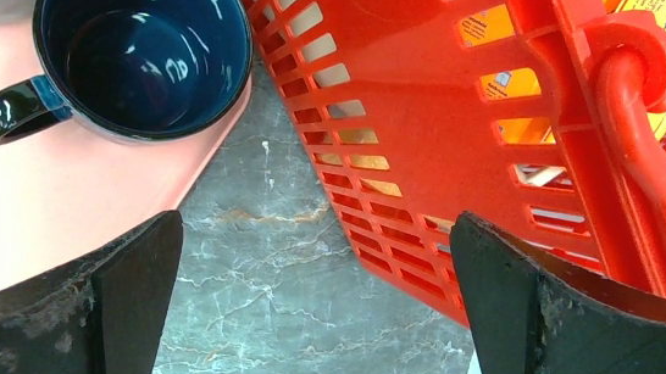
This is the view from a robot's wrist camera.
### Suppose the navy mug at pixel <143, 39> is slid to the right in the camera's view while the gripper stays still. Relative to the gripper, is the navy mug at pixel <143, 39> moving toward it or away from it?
Toward it

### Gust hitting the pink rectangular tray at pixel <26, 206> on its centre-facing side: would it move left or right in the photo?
Left

